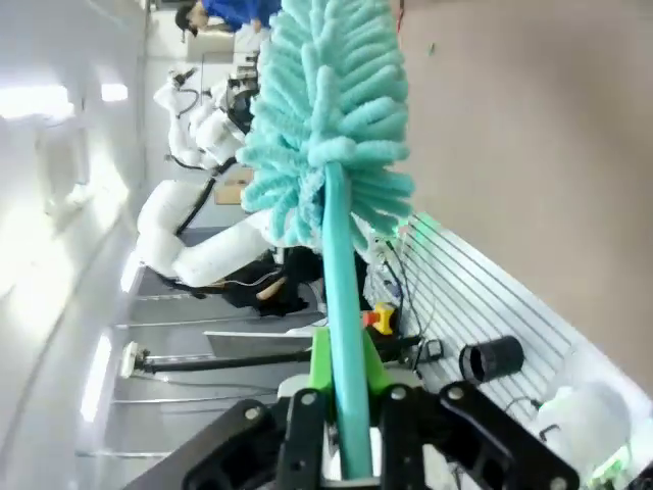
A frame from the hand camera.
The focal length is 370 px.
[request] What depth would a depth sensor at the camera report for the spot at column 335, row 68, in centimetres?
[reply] 15.9cm, roughly.
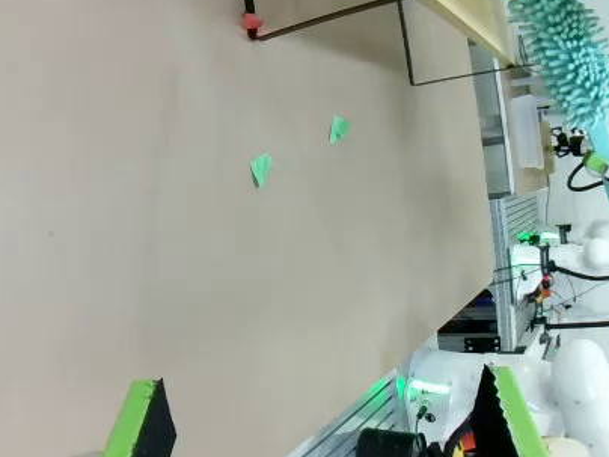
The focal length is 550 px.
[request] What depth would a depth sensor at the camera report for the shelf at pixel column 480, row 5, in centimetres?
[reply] 55.7cm, roughly.
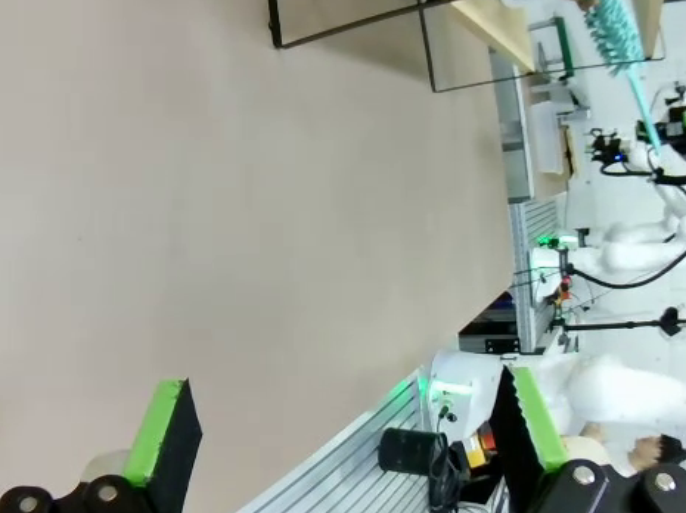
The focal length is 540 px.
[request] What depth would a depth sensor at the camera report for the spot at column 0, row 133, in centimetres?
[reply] 24.1cm, roughly.
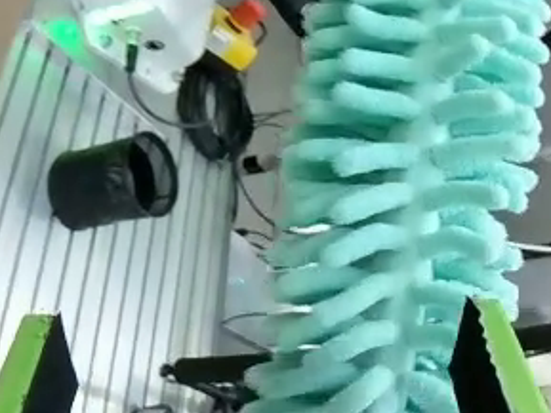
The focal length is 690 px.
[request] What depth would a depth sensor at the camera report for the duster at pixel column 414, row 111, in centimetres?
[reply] 18.7cm, roughly.
